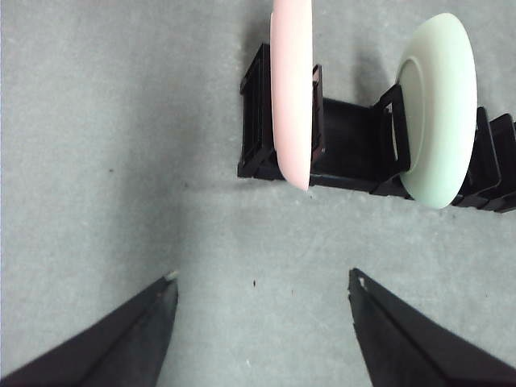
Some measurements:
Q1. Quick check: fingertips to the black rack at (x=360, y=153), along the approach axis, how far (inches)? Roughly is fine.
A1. approx. 14 in

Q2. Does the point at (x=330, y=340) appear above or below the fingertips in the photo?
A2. below

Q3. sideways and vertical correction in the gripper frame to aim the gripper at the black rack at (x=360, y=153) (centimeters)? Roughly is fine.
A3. 12 cm to the right / 4 cm down

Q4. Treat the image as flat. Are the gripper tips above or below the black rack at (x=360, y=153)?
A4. below

